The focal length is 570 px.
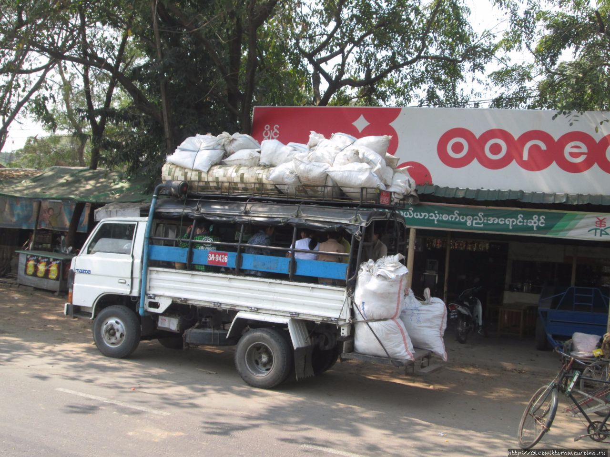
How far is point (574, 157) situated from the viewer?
10.3 meters

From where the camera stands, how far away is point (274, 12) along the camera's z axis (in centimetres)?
1262

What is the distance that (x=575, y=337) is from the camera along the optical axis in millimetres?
8656

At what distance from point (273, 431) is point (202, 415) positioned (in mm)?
819

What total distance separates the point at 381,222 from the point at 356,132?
15.6 ft

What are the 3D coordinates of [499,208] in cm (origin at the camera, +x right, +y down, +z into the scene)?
(326, -34, 950)

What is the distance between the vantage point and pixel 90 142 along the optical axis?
52.0 feet

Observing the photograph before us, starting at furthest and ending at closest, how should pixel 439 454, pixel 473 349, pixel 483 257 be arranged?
1. pixel 483 257
2. pixel 473 349
3. pixel 439 454

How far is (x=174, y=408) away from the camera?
6.05 m

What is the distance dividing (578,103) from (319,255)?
5.87 m

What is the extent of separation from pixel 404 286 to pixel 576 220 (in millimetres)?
3908

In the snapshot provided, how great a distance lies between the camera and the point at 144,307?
8.02m

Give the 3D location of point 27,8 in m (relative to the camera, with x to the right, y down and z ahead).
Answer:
(-5.78, -4.59, 11.84)

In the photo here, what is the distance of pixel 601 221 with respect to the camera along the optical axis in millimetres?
8750

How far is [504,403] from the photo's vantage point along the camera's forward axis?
7.49 metres

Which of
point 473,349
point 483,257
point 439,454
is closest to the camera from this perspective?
point 439,454

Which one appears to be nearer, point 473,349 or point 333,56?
point 473,349

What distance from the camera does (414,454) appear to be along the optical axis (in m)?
5.25

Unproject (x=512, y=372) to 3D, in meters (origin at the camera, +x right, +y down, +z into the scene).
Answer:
(3.41, 2.38, 9.35)

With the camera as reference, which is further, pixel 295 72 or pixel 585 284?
pixel 295 72

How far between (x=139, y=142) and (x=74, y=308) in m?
5.82

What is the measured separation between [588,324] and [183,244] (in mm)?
7067

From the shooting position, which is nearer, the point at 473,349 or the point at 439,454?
the point at 439,454
